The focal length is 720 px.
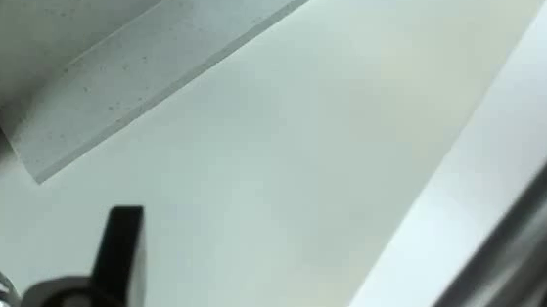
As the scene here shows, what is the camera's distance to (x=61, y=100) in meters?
0.789

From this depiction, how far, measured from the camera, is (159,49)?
0.802 meters

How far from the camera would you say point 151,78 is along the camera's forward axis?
788 millimetres

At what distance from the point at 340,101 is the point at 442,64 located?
11.0cm

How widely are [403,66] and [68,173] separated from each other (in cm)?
37.3

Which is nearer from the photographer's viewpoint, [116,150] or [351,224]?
[351,224]

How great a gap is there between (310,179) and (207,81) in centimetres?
16.7

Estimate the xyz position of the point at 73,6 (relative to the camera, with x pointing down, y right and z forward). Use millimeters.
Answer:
(-156, -211, 741)

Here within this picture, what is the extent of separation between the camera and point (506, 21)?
0.766m

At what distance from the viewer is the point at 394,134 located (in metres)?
0.725

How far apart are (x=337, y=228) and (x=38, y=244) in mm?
308

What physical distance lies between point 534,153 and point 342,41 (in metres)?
0.667

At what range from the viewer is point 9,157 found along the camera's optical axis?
0.778m

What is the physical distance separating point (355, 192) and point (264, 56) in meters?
0.190

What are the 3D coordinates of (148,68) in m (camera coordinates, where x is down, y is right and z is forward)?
(-0.095, -0.141, 0.794)

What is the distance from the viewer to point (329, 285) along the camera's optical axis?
2.197 ft

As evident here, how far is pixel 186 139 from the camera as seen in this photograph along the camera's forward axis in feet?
2.490

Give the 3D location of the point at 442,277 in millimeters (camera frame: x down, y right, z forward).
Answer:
(26, 35, 156)

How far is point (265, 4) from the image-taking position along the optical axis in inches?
31.95

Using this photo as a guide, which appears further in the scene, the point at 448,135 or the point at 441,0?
the point at 441,0

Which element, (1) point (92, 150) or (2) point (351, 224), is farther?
(1) point (92, 150)
